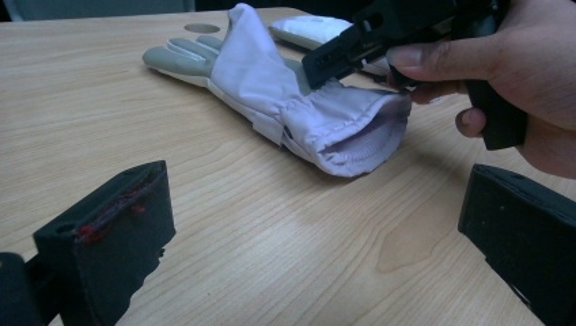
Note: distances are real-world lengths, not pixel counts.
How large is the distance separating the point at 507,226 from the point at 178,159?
0.577 feet

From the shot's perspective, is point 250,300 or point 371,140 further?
point 371,140

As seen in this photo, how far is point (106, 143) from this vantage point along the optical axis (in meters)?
0.197

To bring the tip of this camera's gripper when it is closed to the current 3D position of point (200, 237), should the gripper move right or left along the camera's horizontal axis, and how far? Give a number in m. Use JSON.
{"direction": "left", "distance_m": 0.054}

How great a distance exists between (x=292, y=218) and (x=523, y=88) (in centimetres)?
13.5

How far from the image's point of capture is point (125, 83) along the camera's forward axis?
0.266 m

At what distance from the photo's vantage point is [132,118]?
0.734 ft

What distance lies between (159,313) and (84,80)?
23.5 cm

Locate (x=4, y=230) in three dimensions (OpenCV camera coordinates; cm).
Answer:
(-13.4, 3.2, 13.8)

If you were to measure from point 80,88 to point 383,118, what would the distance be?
0.816 ft

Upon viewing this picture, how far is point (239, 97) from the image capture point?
0.715 feet

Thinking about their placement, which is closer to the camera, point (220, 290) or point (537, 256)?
point (537, 256)

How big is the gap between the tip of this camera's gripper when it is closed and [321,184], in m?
0.080

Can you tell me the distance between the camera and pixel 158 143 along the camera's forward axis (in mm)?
204

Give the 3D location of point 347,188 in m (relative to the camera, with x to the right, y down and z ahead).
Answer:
(0.038, 0.016, 0.193)

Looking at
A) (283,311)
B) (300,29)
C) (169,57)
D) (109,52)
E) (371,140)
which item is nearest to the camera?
(283,311)

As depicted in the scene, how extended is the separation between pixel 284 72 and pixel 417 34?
9.4cm

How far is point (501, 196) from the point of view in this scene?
0.073m

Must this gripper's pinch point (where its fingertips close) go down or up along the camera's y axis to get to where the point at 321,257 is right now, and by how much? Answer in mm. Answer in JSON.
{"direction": "down", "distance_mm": 40}

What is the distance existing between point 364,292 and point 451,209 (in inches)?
3.59

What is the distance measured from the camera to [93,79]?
26.4 cm

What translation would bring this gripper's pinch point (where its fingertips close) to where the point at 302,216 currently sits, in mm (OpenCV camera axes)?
(-2, 23, 55)

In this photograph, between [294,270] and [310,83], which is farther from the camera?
[310,83]

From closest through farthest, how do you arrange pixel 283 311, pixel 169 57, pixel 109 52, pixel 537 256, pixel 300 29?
pixel 537 256 < pixel 283 311 < pixel 169 57 < pixel 109 52 < pixel 300 29

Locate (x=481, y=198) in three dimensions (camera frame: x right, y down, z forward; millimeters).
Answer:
(53, 10, 80)

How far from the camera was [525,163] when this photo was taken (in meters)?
0.241

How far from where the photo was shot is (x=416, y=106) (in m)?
0.305
